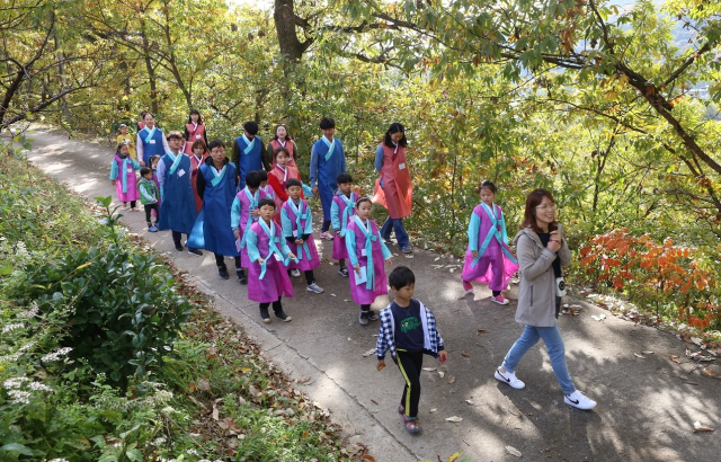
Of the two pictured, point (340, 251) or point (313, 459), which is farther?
point (340, 251)

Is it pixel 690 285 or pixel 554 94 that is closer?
pixel 690 285

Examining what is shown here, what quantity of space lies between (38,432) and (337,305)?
4.45m

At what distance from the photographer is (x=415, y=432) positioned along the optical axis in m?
4.57

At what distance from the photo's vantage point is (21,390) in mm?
2924

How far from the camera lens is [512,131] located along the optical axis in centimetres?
914

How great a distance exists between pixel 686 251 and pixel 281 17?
998 centimetres

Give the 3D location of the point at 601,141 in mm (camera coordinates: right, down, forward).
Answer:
(4762, -1773, 10312)

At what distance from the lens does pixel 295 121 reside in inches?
477

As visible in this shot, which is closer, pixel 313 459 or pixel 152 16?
pixel 313 459

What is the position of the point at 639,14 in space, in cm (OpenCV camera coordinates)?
(369, -287, 690)

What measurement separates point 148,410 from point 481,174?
7.72 meters

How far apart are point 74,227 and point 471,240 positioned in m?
5.73

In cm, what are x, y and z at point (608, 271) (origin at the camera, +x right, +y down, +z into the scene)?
(414, 67, 869)

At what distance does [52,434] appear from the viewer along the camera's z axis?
116 inches

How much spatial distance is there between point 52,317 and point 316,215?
7.94m

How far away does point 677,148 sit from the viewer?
798cm

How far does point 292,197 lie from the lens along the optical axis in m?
7.27

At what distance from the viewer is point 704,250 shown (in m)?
7.50

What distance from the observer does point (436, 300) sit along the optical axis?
280 inches

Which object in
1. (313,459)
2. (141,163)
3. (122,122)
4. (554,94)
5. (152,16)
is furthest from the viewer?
(122,122)

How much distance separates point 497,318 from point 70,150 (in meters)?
18.5

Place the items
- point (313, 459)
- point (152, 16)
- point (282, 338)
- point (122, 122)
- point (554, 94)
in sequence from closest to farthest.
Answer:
point (313, 459) < point (282, 338) < point (554, 94) < point (152, 16) < point (122, 122)
